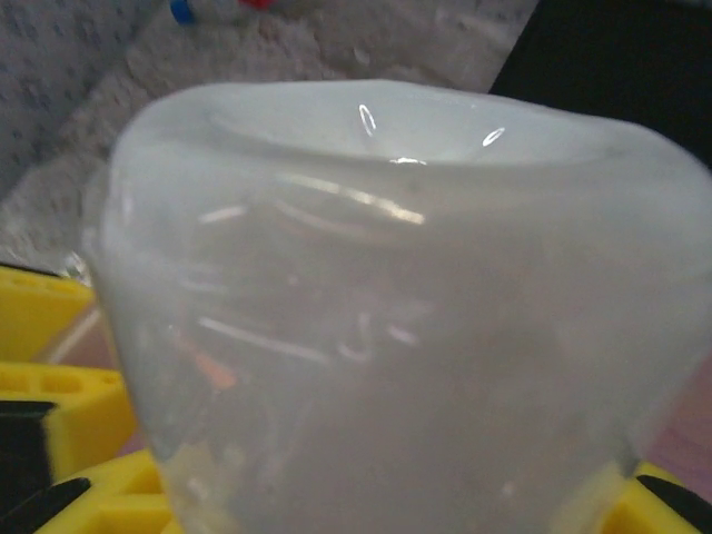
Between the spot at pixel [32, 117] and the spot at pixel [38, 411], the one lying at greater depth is the spot at pixel [32, 117].
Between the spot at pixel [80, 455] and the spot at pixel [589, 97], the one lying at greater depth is the spot at pixel [589, 97].
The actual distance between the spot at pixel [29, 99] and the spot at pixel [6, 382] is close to 63.4 cm.
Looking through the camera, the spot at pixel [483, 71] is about 50.8 cm away.
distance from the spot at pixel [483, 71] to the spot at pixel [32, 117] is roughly 60.4 cm
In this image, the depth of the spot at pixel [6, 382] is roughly 11.9 cm.
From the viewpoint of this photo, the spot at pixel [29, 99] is 58.2 cm away.
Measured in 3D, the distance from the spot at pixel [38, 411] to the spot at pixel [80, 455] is 2.0 cm.
